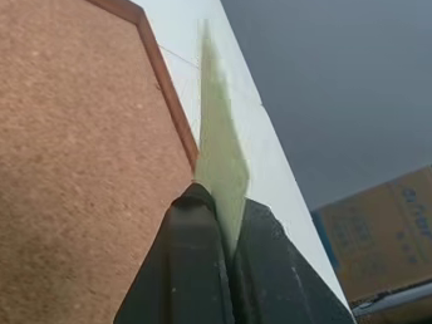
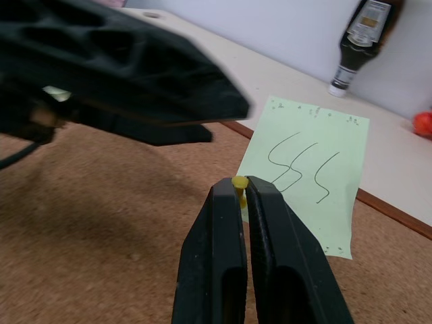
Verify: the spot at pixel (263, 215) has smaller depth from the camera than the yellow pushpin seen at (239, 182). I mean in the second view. Yes
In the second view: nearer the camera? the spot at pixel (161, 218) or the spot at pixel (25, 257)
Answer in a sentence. In the comparison between the spot at pixel (161, 218) and the spot at pixel (25, 257), the closer to the camera is the spot at pixel (25, 257).
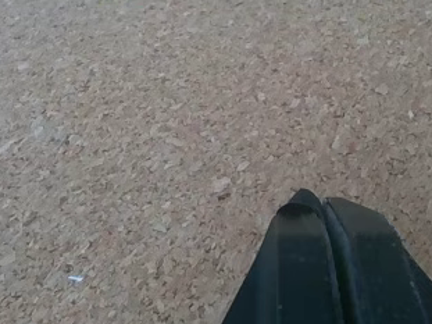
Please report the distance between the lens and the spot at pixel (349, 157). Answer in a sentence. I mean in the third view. Looking through the camera, the spot at pixel (349, 157) is about 12.0 cm away.
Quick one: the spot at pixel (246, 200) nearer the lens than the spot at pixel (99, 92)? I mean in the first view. Yes
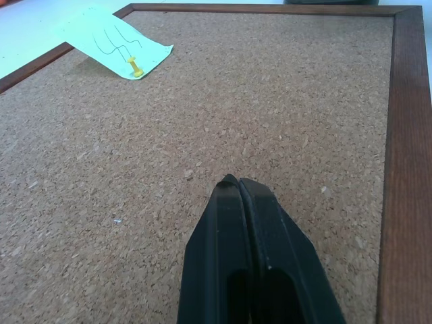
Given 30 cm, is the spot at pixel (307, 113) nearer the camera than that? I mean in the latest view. Yes
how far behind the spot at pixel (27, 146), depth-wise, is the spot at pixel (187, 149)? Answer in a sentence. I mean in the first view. The spot at pixel (187, 149) sits deeper in the scene than the spot at pixel (27, 146), by 13.0 cm.
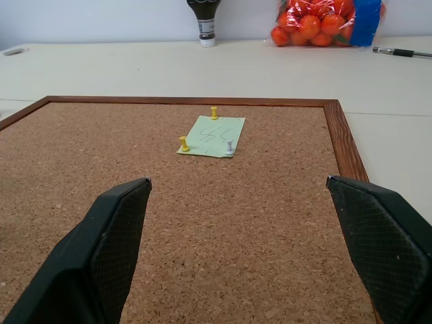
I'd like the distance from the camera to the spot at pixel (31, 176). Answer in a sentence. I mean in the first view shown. The distance between the camera and the spot at pixel (31, 176) comes out to 16.1 cm.
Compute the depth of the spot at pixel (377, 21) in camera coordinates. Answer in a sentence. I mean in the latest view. Relative to the camera, the spot at pixel (377, 21) sits at a depth of 47.0 cm.
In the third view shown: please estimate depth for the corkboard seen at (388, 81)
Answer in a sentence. From the lens, the corkboard seen at (388, 81) is about 13.5 cm away.
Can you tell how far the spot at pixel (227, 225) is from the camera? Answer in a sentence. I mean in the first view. The z-distance from the camera to the spot at pixel (227, 225) is 8.0 cm.
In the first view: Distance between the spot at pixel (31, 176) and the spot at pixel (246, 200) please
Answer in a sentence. distance from the spot at pixel (31, 176) to the spot at pixel (246, 200) is roughly 10.4 cm
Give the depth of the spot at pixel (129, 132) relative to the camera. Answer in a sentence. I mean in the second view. The z-distance from the camera to the spot at pixel (129, 132) is 15.9 cm.
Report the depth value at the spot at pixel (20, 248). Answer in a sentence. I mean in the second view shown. Looking through the camera, the spot at pixel (20, 248) is about 13.7 cm away.
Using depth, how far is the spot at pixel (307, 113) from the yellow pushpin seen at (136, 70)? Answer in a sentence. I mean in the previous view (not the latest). The vector from the spot at pixel (307, 113) to the yellow pushpin seen at (136, 70) has a length of 12.2 cm.
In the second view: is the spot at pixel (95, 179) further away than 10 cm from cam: Yes
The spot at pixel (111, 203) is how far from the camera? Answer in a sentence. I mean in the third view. Relative to the camera, the spot at pixel (111, 203) sits at a depth of 12.6 cm.
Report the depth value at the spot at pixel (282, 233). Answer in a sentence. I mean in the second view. As far as I can tell, the spot at pixel (282, 233) is 6.6 cm from the camera.
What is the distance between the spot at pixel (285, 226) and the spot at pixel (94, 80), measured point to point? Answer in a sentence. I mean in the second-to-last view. As the crow flies, the spot at pixel (285, 226) to the spot at pixel (94, 80) is 18.1 cm.
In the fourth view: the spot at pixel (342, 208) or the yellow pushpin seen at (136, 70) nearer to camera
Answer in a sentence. In the depth comparison of the spot at pixel (342, 208) and the yellow pushpin seen at (136, 70), the closer one is the spot at pixel (342, 208).
